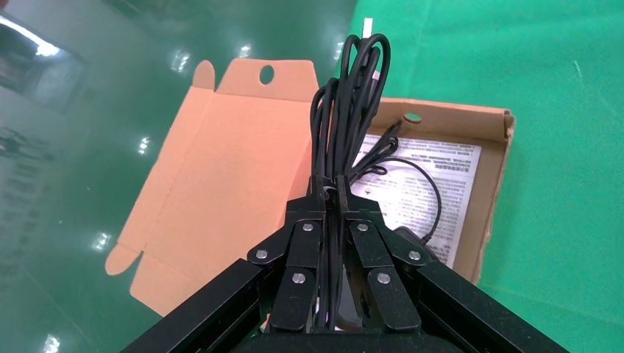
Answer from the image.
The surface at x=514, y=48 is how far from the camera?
30.2 centimeters.
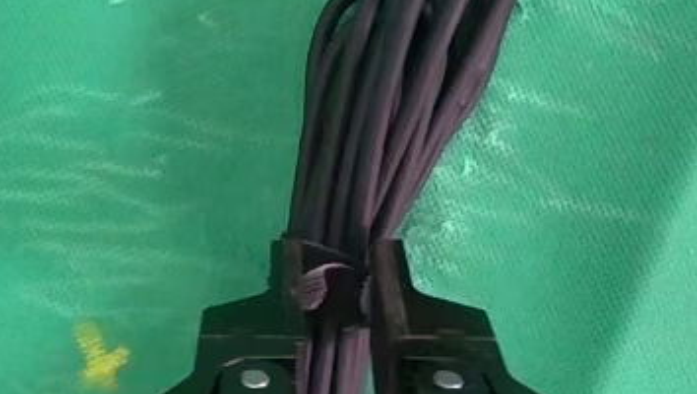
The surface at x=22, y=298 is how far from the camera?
18.2 centimeters.
